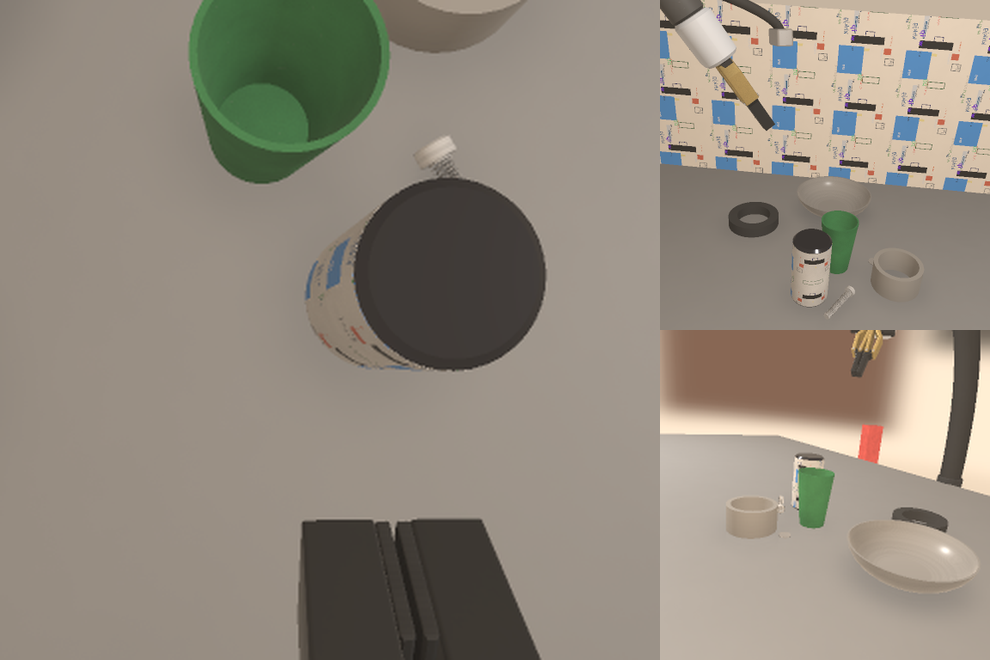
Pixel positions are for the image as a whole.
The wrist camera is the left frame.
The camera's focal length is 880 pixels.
[request] I need the actual distance from the cup at pixel (285, 64) to the spot at (465, 275), not the on-screen one. I need it in centimetres. Use a full sentence.
[reply] Measured point to point, the cup at pixel (285, 64) and the spot at (465, 275) are 14.8 cm apart.
[request] Quick one: depth of the spot at (293, 356) in centimetres? Use a full sentence.
[reply] The spot at (293, 356) lies at roughly 41.6 cm from the camera.
[request] the cup at pixel (285, 64) vs the can at pixel (429, 281), which is further away
Use a full sentence.
[reply] Of the cup at pixel (285, 64) and the can at pixel (429, 281), the one farther from the camera is the cup.
[request] Report the point-to-point distance between the can at pixel (429, 281) and the spot at (611, 607). I need it in centimetres. Use a full sentence.
[reply] The can at pixel (429, 281) and the spot at (611, 607) are 22.1 cm apart.
[request] Distance from the spot at (198, 449) to the spot at (18, 483) in centimetres? Use a full sentence.
[reply] The direct distance between the spot at (18, 483) and the spot at (198, 449) works out to 8.4 cm.
[request] How far does the camera sit from the spot at (465, 275) in centimetres? Use a full sentence.
[reply] The z-distance from the camera to the spot at (465, 275) is 30.4 cm.
[request] Compute the norm of the vector from the spot at (254, 382) to the spot at (293, 356). I need it in centimetres. Use a full sentence.
[reply] The distance separating the spot at (254, 382) and the spot at (293, 356) is roughly 2.2 cm.
